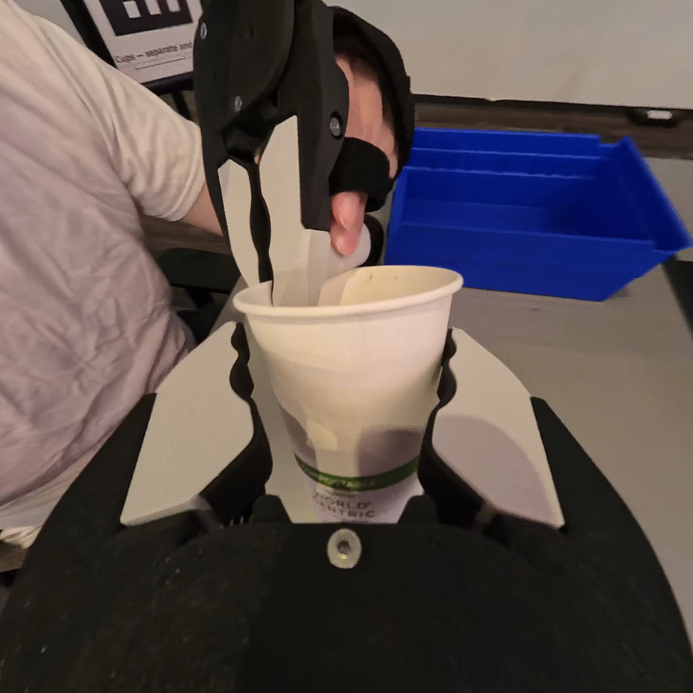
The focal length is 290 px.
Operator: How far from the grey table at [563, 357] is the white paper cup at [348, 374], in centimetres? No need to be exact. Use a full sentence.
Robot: The distance separating the white paper cup at [348, 374] and the grey table at [563, 357] is roughly 35 centimetres.
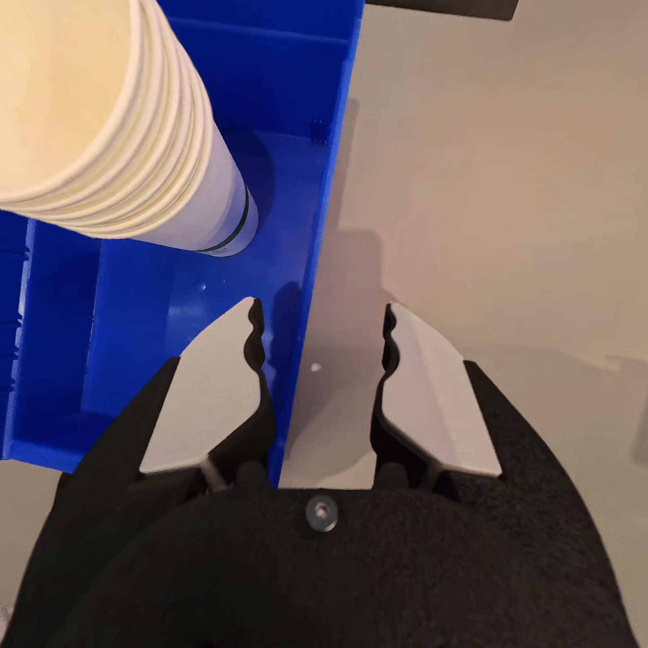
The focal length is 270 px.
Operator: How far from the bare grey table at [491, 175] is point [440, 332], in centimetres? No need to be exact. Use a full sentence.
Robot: The distance separating point [440, 332] and the bare grey table at [491, 175] is roughly 13 centimetres.
